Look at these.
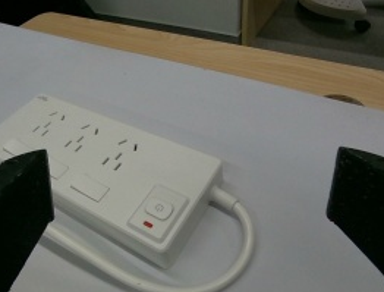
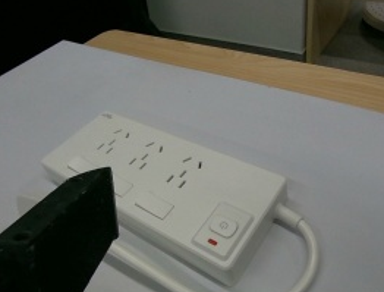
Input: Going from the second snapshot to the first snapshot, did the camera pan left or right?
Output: Right
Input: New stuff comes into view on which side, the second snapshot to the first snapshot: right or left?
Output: Right
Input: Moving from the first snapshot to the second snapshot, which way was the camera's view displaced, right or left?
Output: Left
